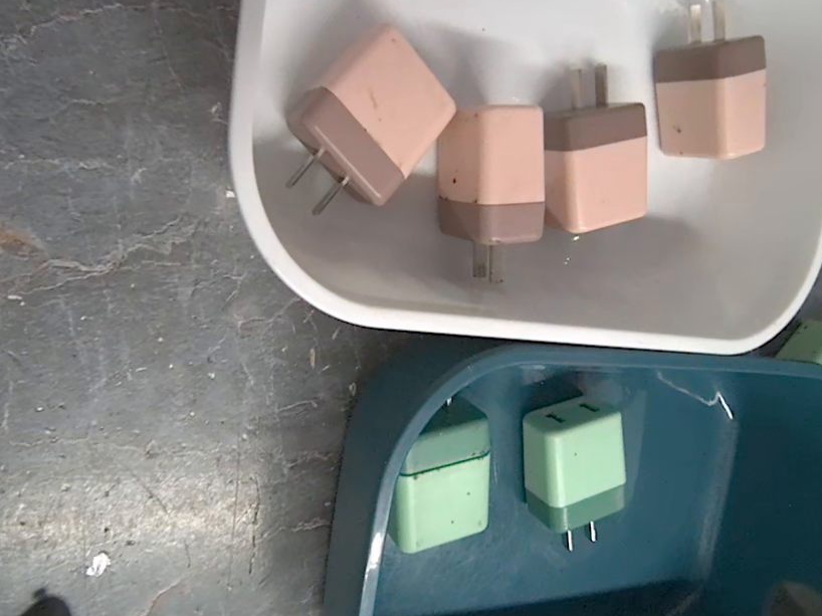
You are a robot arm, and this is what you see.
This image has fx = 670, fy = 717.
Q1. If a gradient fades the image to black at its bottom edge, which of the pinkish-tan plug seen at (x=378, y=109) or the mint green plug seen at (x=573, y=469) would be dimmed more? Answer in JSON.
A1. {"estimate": "the mint green plug"}

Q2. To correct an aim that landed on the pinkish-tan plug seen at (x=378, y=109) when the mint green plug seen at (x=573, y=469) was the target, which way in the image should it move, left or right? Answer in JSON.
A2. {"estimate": "right"}

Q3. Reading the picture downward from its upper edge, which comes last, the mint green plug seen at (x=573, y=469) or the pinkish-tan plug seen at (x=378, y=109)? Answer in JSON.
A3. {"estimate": "the mint green plug"}

